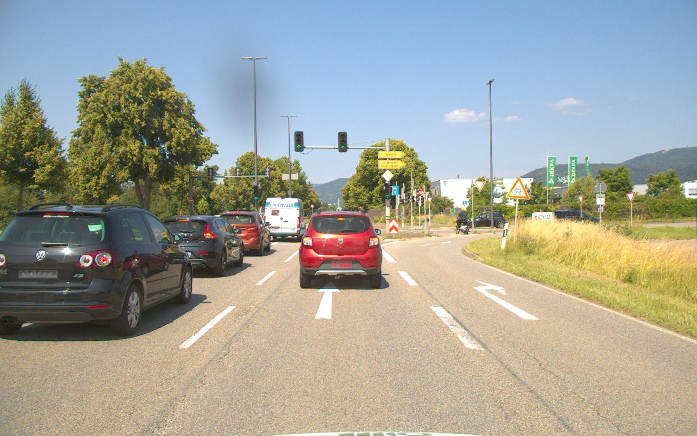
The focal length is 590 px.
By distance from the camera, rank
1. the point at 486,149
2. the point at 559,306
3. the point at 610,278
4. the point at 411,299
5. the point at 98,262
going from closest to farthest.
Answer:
the point at 98,262 → the point at 559,306 → the point at 411,299 → the point at 610,278 → the point at 486,149

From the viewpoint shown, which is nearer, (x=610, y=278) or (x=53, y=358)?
(x=53, y=358)

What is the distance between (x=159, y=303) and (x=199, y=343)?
6.45ft

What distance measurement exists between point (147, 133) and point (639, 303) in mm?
58407

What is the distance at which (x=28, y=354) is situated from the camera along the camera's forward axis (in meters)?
6.38

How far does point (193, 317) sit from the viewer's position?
8.59 metres

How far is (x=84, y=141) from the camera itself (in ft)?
192

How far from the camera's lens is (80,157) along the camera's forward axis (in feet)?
165

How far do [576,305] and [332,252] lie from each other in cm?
464

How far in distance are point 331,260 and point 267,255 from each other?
33.7 ft

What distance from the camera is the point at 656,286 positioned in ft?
42.0

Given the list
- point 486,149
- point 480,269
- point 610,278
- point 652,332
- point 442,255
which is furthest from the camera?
point 486,149

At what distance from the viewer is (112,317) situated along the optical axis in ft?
22.3

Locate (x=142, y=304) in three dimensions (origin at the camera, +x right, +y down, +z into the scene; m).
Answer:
(-2.77, 1.12, 7.67)

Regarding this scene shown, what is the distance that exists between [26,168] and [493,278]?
1363 inches

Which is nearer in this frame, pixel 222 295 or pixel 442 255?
pixel 222 295

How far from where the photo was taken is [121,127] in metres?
58.1

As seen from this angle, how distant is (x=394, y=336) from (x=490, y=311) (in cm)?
259

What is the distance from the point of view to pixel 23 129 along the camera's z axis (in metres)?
37.7

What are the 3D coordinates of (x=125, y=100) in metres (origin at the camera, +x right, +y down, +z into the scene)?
(-22.33, -10.56, 57.24)

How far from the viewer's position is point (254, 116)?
139 feet

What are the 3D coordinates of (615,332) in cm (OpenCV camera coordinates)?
(341, 147, 764)

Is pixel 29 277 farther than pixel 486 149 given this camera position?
No
